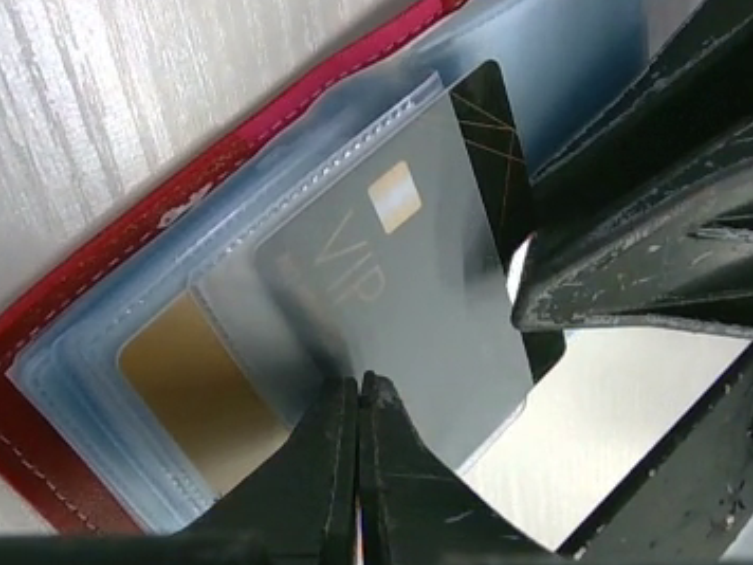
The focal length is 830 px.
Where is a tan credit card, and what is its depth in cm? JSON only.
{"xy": [176, 362], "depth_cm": 12.3}
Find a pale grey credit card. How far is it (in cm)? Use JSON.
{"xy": [388, 280], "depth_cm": 14.5}
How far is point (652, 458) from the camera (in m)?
0.31
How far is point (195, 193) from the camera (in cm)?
12.4
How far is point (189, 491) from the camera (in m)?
0.13
